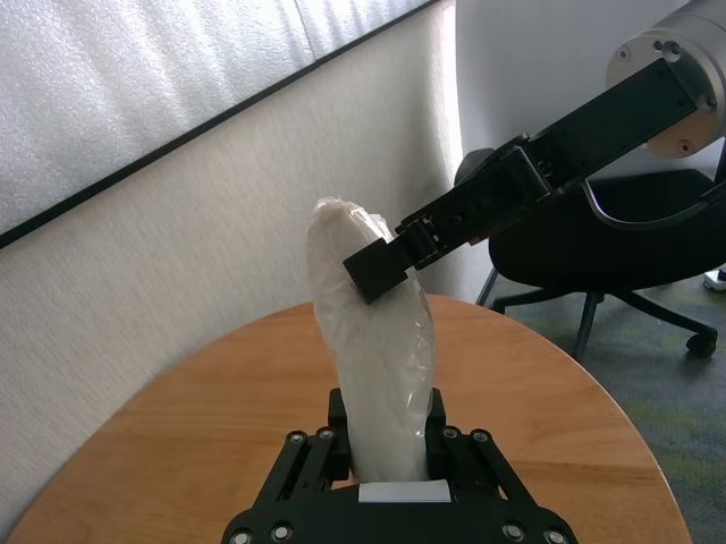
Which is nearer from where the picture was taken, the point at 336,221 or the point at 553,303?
the point at 336,221

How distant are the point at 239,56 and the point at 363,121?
367mm

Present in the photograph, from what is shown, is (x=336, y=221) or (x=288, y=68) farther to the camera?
(x=288, y=68)

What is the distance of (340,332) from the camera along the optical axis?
0.528 feet

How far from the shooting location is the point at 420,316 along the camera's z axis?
16.3 centimetres

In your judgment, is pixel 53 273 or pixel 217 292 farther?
pixel 217 292

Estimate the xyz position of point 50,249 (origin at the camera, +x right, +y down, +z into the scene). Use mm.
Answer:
(-341, -30, 489)

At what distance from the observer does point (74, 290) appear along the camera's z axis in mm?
512

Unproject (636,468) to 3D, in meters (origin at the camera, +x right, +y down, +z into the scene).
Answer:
(0.199, 0.137, 0.315)

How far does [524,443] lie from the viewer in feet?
1.17

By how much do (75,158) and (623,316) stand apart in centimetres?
149.7

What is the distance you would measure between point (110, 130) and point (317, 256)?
0.46 metres

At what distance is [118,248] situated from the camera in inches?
21.69

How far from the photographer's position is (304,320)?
593 mm

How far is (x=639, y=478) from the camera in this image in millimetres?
309

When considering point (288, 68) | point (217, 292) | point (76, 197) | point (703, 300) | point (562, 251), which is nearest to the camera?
point (76, 197)

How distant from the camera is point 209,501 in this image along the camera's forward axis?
40.8cm

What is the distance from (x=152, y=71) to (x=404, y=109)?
0.70 metres

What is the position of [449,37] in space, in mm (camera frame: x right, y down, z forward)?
(271, -704, 1302)

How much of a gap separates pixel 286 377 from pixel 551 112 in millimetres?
1065

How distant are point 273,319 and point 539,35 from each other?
1.00 meters

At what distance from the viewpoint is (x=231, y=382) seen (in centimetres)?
53.6

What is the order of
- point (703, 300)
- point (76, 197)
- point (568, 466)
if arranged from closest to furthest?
point (568, 466)
point (76, 197)
point (703, 300)
